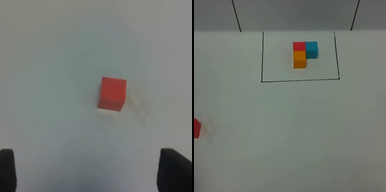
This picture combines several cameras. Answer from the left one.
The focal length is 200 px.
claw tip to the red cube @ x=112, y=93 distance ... 24.2 centimeters
